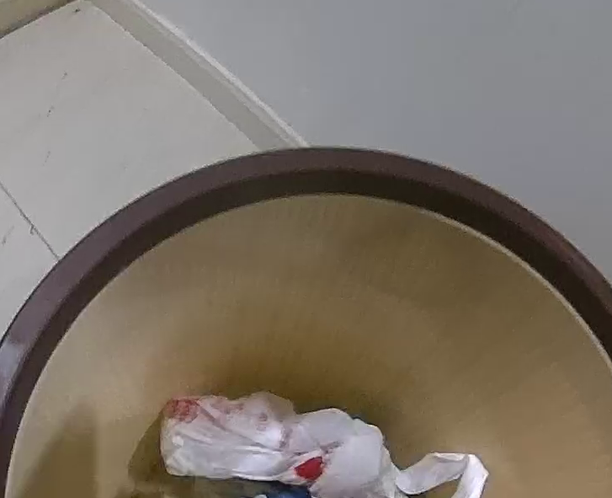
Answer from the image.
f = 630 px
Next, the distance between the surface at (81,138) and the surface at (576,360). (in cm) I get 74.9 centimeters.
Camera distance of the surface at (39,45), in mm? Maybe 911 millimeters.
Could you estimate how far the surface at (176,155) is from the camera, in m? The camera is 0.840 meters from the surface at (176,155).
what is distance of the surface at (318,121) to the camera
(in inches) 29.5 inches or so.
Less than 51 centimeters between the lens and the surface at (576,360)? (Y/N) Y
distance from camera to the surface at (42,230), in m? Somewhere near 0.753 meters.
